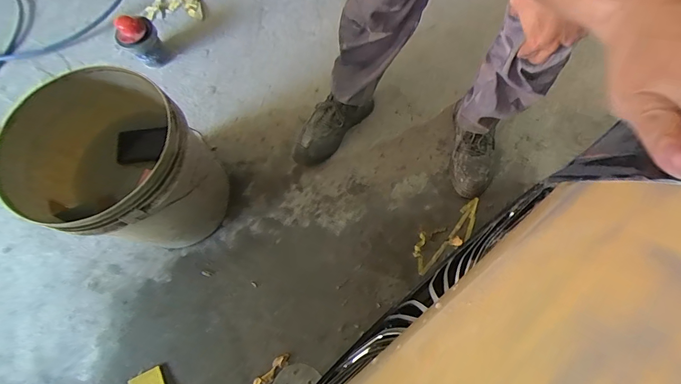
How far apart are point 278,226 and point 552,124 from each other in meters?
0.751

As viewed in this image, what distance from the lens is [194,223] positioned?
0.866m

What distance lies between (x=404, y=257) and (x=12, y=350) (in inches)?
35.93

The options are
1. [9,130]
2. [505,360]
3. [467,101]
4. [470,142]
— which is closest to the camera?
[505,360]

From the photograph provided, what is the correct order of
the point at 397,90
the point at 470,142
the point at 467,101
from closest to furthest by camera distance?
1. the point at 467,101
2. the point at 470,142
3. the point at 397,90

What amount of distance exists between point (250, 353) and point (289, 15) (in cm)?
92.0

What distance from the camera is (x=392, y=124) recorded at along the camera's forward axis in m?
1.020

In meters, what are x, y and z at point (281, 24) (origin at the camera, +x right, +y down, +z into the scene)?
(-0.167, -0.481, 1.146)

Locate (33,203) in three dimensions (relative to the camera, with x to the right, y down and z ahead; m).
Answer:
(-0.609, 0.024, 0.810)

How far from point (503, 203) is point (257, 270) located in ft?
2.053

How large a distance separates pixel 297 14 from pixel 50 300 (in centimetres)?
97.0

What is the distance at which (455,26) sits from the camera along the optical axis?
3.690 feet

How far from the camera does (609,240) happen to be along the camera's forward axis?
0.152 meters

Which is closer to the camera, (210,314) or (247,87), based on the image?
(210,314)

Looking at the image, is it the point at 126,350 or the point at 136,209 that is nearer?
the point at 136,209

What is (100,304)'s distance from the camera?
3.060ft

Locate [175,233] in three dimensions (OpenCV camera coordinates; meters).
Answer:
(-0.346, 0.087, 0.843)

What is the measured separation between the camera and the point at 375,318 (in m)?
0.896

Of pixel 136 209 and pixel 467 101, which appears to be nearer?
pixel 136 209

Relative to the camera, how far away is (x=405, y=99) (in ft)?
3.437

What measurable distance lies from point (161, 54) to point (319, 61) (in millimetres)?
411

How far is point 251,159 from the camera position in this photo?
1020mm

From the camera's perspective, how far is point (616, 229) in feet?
0.508
